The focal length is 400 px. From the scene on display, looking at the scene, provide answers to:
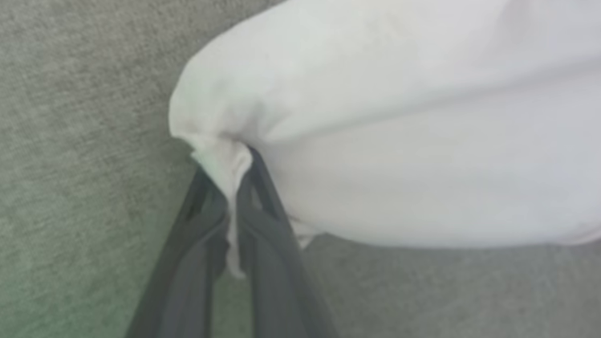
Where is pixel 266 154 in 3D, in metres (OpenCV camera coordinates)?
(-0.008, -0.003, 0.092)

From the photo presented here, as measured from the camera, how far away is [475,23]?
0.318 feet

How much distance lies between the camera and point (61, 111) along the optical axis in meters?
0.081

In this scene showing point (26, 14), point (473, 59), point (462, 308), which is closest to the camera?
point (26, 14)

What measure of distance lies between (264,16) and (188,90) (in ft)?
0.082

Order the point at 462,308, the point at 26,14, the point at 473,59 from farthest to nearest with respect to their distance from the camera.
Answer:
the point at 462,308, the point at 473,59, the point at 26,14

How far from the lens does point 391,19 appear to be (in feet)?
0.302

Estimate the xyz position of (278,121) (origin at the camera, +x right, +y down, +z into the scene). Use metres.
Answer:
(-0.005, -0.011, 0.089)

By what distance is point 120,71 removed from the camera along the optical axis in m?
0.083

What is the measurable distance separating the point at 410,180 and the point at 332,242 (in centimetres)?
2.5

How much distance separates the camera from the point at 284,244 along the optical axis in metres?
0.073

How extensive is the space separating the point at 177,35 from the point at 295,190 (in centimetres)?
4.6

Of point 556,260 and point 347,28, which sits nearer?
point 347,28

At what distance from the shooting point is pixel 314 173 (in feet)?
0.312

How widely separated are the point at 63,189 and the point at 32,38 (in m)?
0.034

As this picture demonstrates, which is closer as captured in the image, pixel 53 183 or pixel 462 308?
pixel 53 183

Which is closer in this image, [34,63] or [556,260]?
[34,63]

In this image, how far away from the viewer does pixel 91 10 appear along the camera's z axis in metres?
0.080

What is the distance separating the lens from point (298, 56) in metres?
0.088

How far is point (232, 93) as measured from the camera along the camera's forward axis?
0.086 metres

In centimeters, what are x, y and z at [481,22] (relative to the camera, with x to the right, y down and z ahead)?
(4.3, -3.5, 9.7)

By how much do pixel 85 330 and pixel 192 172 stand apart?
1.76 inches

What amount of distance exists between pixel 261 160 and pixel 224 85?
0.019 metres
